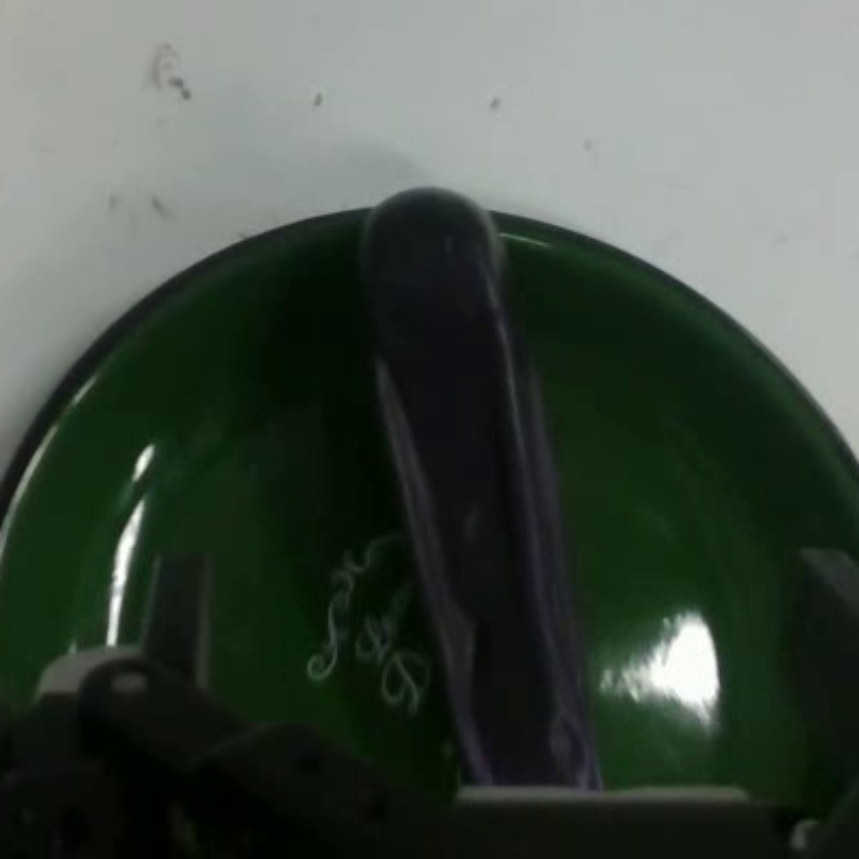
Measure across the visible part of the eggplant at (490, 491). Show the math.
Actual size ≈ 3.5 cm
Opposite edges: (404, 511), (553, 478)
Size in the image = sqrt((553 - 404)^2 + (511 - 478)^2) = 153 px
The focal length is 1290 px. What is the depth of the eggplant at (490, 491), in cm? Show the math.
Distance from the camera = focal length * actual size / size in the image = 1290 * 3.5 / 153 = 29.5 cm
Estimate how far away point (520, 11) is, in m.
0.400
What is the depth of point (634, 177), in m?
0.382
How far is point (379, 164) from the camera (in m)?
0.378
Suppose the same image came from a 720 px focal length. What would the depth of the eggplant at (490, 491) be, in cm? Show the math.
Distance from the camera = focal length * actual size / size in the image = 720 * 3.5 / 153 = 16.5 cm
